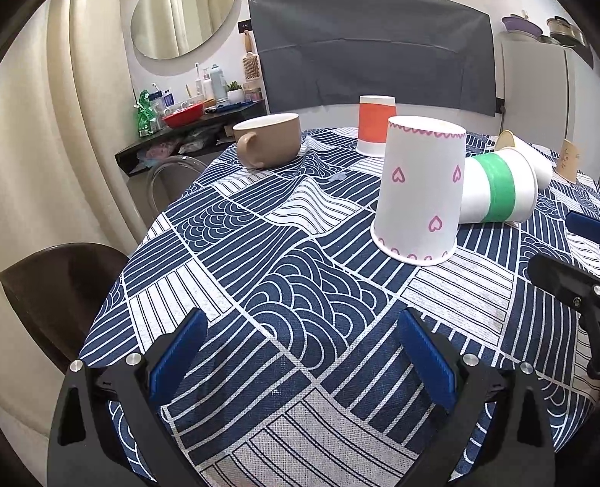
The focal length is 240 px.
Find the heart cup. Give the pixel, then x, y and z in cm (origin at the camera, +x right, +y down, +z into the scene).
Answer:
[420, 194], at (7.1, -2.9, 12.5)

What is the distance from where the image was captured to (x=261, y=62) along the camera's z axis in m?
0.769

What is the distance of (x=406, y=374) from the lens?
9.3 centimetres

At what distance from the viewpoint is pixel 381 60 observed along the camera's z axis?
721mm

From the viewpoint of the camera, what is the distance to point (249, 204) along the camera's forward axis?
0.806 ft

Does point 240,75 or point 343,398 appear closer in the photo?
point 343,398

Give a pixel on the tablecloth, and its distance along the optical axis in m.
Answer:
(233,270), 0.169 m

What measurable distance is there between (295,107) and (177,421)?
1.057 meters

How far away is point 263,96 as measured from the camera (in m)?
0.867

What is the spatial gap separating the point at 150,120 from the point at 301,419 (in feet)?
3.829

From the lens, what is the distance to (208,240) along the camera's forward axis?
0.205 m

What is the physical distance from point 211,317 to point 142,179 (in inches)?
41.39

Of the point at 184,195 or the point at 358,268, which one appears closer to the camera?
the point at 358,268

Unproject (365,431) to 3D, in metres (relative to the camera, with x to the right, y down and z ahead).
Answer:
(0.028, 0.082, 0.075)

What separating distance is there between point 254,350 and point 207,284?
7.4cm

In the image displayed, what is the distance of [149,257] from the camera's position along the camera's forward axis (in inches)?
7.78

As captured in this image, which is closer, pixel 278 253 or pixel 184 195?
pixel 278 253

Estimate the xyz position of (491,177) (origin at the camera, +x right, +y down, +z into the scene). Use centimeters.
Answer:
(15.1, -5.2, 13.6)

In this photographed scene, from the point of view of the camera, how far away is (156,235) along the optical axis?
0.750 ft
